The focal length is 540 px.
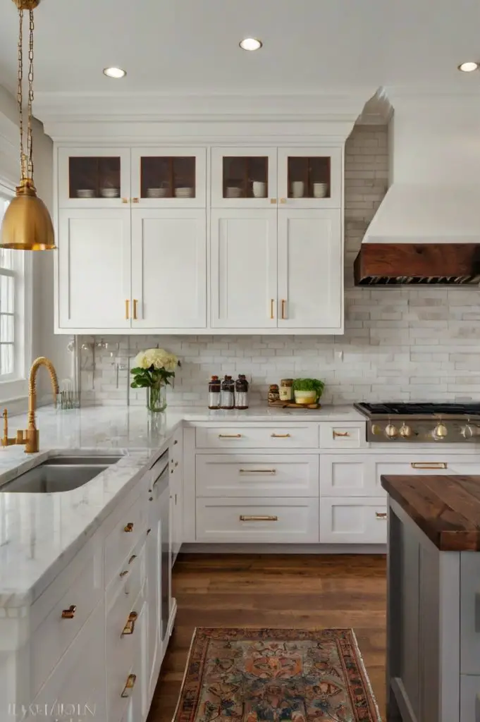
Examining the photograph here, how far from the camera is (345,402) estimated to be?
13.1ft

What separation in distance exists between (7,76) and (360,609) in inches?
139

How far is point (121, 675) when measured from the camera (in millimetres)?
1496

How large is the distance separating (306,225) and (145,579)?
2481 millimetres

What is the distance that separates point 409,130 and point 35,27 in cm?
229

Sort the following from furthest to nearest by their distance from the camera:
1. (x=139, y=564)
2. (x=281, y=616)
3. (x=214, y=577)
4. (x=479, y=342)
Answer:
(x=479, y=342) → (x=214, y=577) → (x=281, y=616) → (x=139, y=564)

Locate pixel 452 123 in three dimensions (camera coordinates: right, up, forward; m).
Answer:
(1.38, 1.54, 3.53)

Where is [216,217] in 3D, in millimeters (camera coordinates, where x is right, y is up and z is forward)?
(-157, 941, 3570)

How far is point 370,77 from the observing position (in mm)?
3232

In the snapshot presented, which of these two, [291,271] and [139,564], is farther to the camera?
[291,271]

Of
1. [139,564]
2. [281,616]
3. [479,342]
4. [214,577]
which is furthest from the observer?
[479,342]

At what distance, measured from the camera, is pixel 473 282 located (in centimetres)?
381

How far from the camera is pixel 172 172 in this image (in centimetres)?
360

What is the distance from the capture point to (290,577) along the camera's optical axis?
10.4 ft

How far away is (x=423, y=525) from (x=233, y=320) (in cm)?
237

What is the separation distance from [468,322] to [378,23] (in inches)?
82.9

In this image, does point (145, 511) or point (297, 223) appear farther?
point (297, 223)

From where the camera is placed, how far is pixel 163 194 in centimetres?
359

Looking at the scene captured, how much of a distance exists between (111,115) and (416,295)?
242 centimetres

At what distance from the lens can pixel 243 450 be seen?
341cm

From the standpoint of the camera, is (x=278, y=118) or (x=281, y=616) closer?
(x=281, y=616)

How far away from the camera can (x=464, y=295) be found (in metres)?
3.93

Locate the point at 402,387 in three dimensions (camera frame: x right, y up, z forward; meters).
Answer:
(1.18, -0.19, 3.97)
